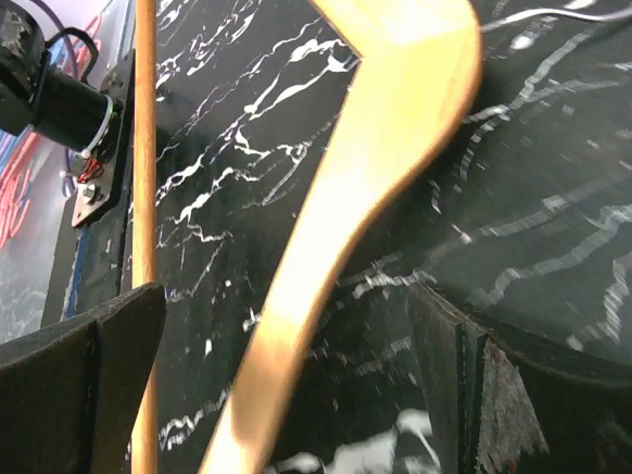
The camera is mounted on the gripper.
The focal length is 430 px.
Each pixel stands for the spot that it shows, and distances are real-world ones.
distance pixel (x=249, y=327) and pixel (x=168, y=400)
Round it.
0.07 m or so.
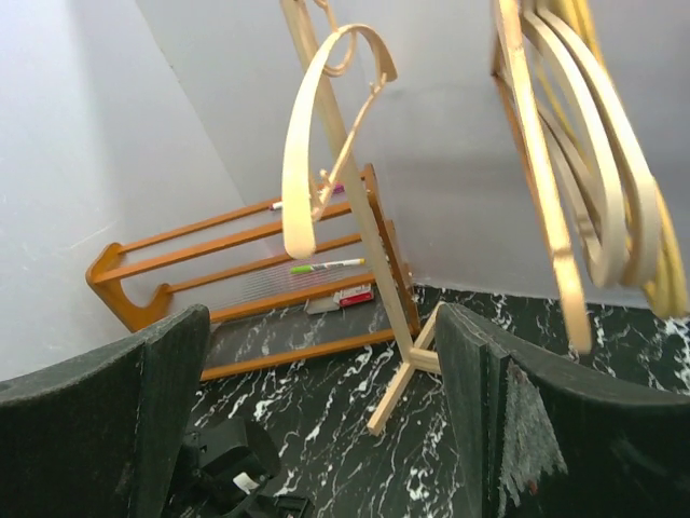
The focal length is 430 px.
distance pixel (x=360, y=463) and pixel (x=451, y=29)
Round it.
0.62 m or so.
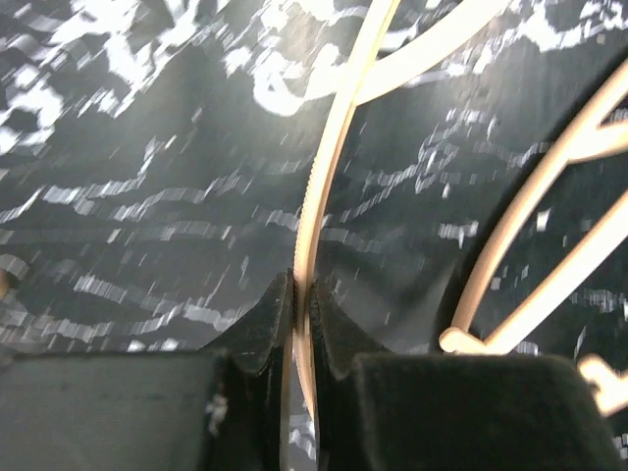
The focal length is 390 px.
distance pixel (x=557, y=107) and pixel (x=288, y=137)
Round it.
0.11 m or so.
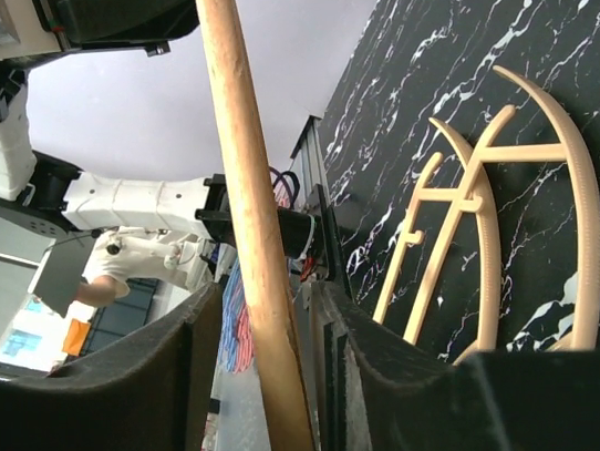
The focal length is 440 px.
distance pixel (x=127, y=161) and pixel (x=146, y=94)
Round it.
0.15 m or so.
